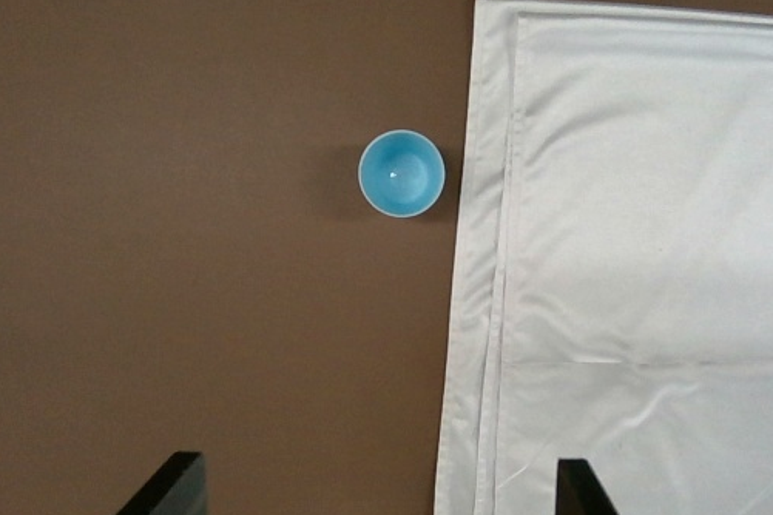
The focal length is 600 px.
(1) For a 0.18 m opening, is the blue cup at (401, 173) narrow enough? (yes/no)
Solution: yes
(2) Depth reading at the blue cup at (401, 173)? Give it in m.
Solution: 0.608
